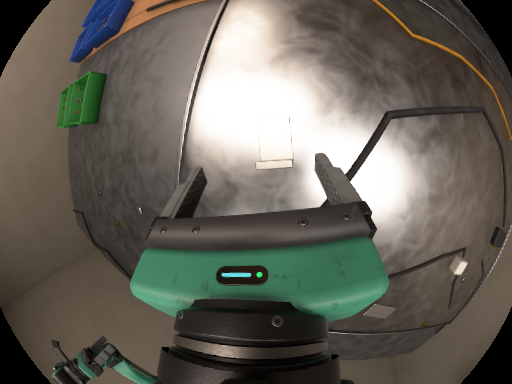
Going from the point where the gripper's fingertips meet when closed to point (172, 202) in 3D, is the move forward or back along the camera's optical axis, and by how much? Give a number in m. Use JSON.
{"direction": "back", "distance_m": 0.043}

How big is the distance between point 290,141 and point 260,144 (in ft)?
0.16

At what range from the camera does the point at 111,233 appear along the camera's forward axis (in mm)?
530

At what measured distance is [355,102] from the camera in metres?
0.21

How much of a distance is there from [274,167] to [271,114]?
3.59 inches

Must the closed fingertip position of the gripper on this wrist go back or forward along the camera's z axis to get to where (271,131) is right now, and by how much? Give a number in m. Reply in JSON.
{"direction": "forward", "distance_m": 0.095}

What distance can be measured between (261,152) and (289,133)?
0.06 metres

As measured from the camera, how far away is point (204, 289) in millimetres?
52

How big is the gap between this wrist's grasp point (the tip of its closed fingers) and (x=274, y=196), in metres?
0.13

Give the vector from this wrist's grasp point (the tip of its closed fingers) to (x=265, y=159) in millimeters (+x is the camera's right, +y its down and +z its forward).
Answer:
(13, -29, 109)

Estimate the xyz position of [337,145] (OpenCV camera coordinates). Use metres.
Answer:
(0.129, -0.074, 0.239)

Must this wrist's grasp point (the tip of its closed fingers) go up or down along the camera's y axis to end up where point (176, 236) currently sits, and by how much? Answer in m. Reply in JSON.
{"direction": "down", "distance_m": 0.046}

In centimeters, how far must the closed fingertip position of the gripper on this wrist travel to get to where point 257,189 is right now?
13.0

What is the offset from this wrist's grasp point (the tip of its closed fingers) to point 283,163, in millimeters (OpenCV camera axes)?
(36, -16, 67)

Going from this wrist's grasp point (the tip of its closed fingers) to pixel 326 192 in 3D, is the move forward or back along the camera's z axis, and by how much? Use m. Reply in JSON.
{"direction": "back", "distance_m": 0.037}

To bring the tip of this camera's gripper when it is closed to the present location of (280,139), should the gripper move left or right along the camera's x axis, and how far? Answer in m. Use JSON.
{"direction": "right", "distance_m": 0.037}

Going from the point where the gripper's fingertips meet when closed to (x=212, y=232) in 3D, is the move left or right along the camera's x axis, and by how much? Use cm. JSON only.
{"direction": "left", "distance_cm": 2.2}

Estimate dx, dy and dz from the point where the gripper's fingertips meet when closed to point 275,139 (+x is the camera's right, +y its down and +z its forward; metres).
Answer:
(0.029, -0.060, 0.097)

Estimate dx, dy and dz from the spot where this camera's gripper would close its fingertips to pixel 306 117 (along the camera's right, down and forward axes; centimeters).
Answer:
(7.8, -9.4, 7.8)

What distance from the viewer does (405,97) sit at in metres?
0.18
